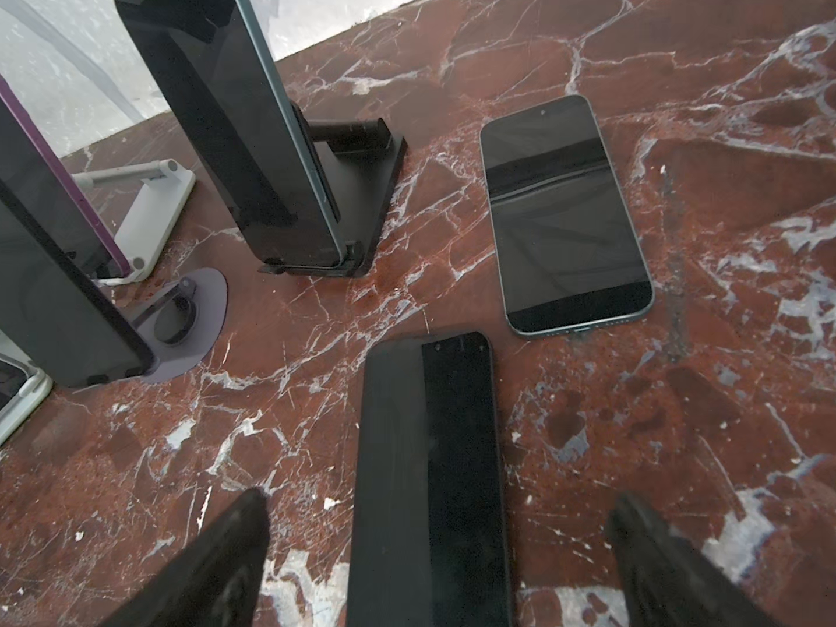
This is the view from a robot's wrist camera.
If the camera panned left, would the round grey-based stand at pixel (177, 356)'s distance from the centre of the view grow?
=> No.
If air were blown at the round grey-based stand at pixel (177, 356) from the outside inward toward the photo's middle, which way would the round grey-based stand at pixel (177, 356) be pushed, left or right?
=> Right.
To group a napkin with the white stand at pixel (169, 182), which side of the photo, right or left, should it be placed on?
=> Left.
